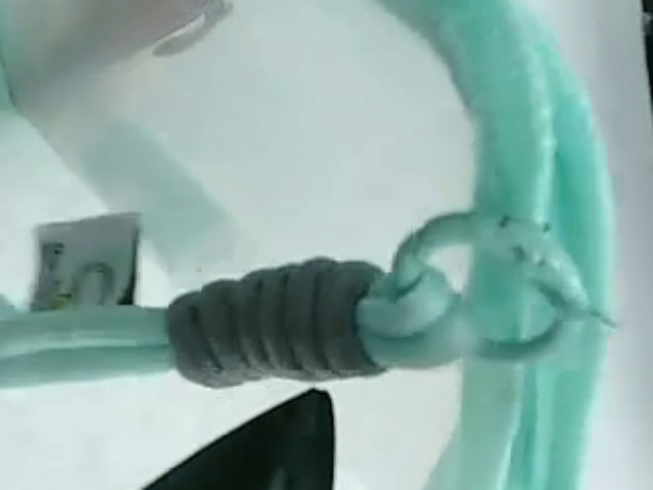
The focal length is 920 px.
Q: please estimate depth for the surface at (21, 450)
A: approx. 27.9 centimeters
Q: please estimate depth for the surface at (210, 407)
A: approx. 32.6 centimeters
Q: please estimate depth for the surface at (9, 59)
A: approx. 28.6 centimeters
Q: please estimate depth for the surface at (21, 92)
A: approx. 29.1 centimeters
Q: please estimate depth for the surface at (267, 466)
A: approx. 11.2 centimeters
Q: please estimate depth for the surface at (234, 350)
A: approx. 12.1 centimeters
Q: What distance separates the surface at (234, 350) from the surface at (210, 407)?
A: approx. 21.2 centimeters
Q: Could you estimate how far the surface at (3, 62) is from the camera?
A: approx. 29.0 centimeters
